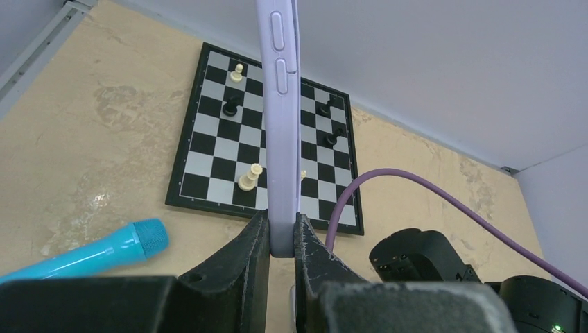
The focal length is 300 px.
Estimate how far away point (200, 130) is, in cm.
45.3
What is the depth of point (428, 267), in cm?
24.1
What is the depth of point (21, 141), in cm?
36.2
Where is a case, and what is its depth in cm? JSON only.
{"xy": [279, 105], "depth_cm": 10.4}
